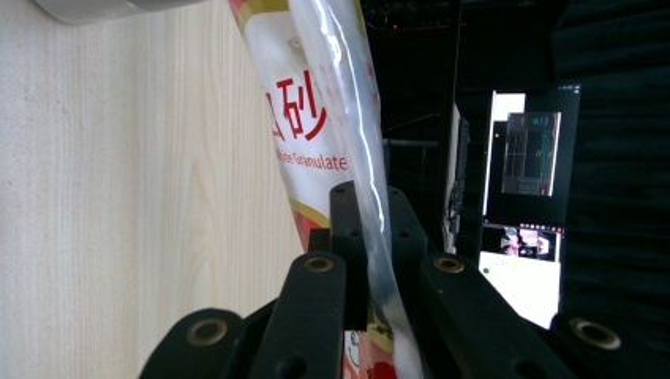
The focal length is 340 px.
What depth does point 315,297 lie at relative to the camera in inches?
2.41

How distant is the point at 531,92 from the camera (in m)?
1.404

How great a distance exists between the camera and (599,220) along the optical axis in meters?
1.574

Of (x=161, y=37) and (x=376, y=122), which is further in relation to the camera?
(x=161, y=37)

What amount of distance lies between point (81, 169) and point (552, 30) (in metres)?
1.868

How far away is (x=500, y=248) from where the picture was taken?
160.8 centimetres

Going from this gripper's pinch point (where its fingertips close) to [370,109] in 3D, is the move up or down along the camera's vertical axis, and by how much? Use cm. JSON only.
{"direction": "up", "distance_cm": 2.6}

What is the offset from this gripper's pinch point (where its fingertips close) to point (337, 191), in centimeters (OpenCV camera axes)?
(-0.8, -0.6, -1.0)

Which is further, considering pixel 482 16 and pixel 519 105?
pixel 482 16

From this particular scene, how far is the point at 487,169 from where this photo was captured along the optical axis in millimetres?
1541

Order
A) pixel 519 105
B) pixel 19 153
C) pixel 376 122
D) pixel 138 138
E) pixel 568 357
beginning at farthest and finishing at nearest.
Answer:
pixel 519 105, pixel 138 138, pixel 19 153, pixel 376 122, pixel 568 357

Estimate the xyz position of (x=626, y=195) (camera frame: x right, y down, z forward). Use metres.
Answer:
(1.308, 0.026, 1.525)

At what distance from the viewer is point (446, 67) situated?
1.106m

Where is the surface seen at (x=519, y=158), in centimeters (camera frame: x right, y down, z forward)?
(78.9, -13.0, 146.2)

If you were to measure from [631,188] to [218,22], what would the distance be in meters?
1.877

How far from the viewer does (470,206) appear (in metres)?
1.640

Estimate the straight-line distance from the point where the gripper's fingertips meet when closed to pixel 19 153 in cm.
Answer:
19.3

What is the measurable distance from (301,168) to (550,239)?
1.700 m

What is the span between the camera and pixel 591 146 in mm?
1553

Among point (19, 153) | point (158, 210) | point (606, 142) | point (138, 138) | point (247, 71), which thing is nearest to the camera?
point (19, 153)

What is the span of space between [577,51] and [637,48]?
213 mm

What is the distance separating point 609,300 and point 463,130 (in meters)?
1.062

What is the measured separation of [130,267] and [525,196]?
1574 millimetres

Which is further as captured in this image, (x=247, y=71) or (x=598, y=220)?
(x=598, y=220)

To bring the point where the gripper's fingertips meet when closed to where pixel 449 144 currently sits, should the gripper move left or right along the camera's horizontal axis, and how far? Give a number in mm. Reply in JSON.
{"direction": "right", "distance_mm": 402}

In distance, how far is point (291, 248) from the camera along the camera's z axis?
462 mm

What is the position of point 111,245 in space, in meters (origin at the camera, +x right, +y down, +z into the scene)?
(-0.152, 0.039, 0.233)
